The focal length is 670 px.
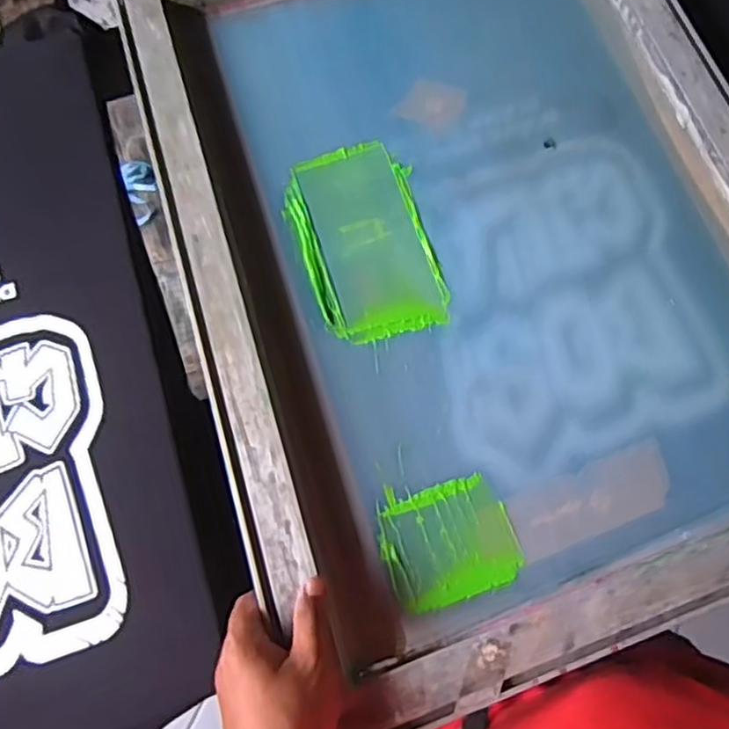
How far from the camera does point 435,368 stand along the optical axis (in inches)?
20.45

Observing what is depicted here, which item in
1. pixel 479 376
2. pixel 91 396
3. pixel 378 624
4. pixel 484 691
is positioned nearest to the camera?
pixel 484 691

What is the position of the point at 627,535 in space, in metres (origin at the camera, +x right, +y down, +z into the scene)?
(0.187, 0.120, 0.445)

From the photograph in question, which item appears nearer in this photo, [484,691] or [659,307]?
[484,691]

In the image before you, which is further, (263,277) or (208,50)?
(208,50)

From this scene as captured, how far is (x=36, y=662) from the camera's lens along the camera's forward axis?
525mm

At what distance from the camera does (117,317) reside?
0.591m

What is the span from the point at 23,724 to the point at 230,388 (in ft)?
0.872

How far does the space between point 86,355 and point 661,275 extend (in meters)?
0.472

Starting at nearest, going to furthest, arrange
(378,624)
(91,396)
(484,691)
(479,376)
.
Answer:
1. (484,691)
2. (378,624)
3. (479,376)
4. (91,396)

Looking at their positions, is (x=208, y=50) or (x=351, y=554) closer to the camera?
(x=351, y=554)

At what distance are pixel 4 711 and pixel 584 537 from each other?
0.415 metres

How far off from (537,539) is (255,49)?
502 millimetres

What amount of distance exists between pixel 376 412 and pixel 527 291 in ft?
0.522

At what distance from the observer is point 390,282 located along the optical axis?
0.539 metres

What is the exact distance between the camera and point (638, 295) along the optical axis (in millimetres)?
514

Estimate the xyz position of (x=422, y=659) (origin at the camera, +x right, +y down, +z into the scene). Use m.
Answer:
(0.041, 0.186, 0.429)

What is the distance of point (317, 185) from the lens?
1.885ft

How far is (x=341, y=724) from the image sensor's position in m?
0.411

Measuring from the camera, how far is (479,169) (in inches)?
22.28

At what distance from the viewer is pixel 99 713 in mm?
520

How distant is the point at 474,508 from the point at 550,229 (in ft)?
0.797

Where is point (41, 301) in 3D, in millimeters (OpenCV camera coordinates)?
(-255, -54, 611)
